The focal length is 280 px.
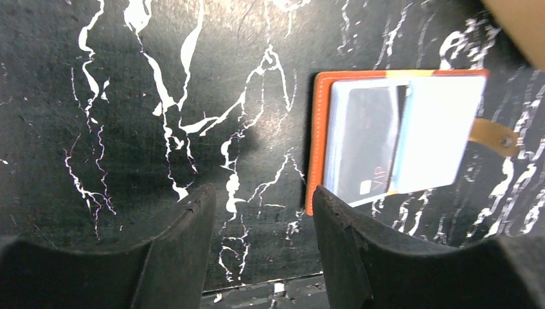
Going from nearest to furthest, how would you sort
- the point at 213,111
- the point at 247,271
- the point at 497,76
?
the point at 213,111
the point at 247,271
the point at 497,76

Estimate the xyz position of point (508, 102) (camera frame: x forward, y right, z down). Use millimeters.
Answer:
(260, 228, -52)

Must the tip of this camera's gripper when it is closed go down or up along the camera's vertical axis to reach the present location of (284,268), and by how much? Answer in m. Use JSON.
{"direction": "down", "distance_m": 0.075}

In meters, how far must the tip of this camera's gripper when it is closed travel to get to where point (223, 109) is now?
0.05

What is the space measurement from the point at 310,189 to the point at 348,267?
0.387 ft

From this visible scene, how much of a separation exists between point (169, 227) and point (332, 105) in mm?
129

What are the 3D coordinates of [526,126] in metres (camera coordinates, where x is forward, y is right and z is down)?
(0.285, 0.269, -0.032)

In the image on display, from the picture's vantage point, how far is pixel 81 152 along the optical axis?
5.75 inches

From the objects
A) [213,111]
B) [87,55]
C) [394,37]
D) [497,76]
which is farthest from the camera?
[497,76]

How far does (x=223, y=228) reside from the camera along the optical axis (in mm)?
196

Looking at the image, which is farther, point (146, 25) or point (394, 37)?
point (394, 37)

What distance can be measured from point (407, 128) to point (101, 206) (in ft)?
0.70

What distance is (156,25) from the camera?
0.452 ft

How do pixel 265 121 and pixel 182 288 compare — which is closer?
pixel 182 288

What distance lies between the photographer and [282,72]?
170 millimetres

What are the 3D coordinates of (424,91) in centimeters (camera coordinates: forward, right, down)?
(20.1, 11.4, -4.8)

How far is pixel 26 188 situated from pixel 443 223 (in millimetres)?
351

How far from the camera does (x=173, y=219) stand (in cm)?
9.4

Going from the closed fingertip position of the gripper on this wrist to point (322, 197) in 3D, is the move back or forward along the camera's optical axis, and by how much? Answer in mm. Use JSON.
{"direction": "back", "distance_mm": 25}

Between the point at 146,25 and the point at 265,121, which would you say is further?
the point at 265,121

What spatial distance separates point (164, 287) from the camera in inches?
3.05

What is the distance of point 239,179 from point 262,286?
0.338 ft

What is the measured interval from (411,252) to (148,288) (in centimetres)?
6.1

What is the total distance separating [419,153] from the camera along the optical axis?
22.1 centimetres

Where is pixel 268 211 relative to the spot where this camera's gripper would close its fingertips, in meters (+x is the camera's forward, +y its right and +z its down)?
(0.055, 0.003, 0.022)

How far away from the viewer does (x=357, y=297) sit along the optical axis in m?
0.08

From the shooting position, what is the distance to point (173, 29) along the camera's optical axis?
0.14 meters
